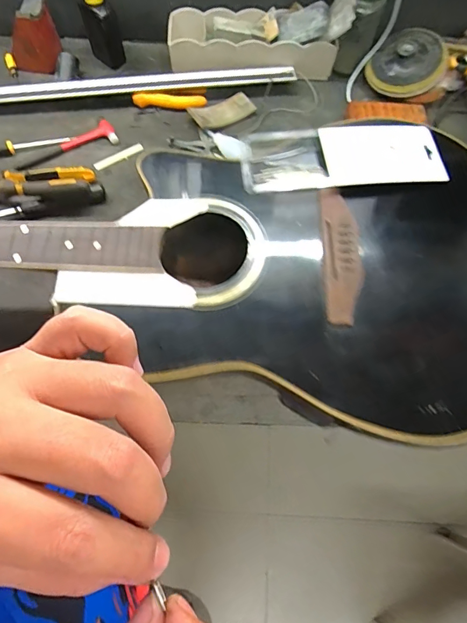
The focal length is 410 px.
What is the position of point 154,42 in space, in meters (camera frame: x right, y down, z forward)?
(-0.140, -0.478, 0.733)

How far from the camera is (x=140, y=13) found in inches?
26.83

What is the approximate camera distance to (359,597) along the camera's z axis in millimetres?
1007

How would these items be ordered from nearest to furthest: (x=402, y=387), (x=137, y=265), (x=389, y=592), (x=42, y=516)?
(x=42, y=516) → (x=402, y=387) → (x=137, y=265) → (x=389, y=592)

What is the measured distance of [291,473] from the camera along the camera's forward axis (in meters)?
1.150

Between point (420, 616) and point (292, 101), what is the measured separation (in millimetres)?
1224

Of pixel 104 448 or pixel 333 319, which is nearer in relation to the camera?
pixel 104 448

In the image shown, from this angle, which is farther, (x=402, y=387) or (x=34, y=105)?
(x=34, y=105)

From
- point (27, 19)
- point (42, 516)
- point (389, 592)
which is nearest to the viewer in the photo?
point (42, 516)

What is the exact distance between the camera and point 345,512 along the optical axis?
1101mm

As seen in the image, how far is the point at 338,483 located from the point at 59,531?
1.138 m

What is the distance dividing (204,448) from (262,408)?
0.661 feet

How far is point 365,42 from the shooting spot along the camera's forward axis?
0.657 meters

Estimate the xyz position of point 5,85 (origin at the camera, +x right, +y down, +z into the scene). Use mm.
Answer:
(-365, -361, 659)

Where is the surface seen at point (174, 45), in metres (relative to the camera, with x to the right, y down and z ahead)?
(-0.093, -0.419, 0.648)

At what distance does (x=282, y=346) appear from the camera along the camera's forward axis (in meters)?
0.411

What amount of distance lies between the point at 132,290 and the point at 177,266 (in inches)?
4.19

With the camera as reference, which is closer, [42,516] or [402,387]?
[42,516]

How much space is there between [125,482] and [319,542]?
1119 mm

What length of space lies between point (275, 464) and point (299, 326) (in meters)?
0.854

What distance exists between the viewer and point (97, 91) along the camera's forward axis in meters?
0.668

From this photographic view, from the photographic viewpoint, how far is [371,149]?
1.612 feet

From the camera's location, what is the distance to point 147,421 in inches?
5.93
